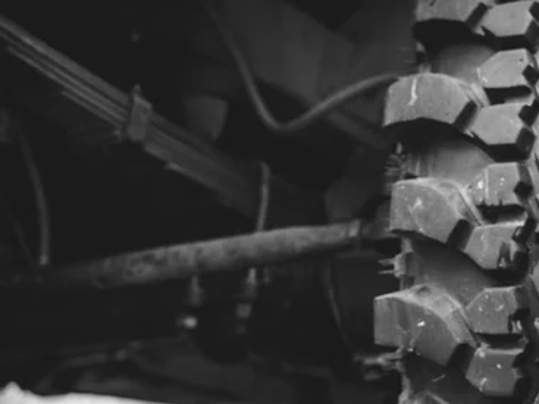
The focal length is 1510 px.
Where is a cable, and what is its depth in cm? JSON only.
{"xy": [38, 197], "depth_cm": 144.1}
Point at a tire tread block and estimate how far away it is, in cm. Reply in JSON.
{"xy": [422, 323], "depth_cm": 108.4}
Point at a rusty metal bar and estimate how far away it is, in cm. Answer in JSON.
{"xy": [207, 256], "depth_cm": 140.5}
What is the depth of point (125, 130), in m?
1.336
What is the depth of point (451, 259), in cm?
109.7
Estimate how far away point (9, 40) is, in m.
1.208
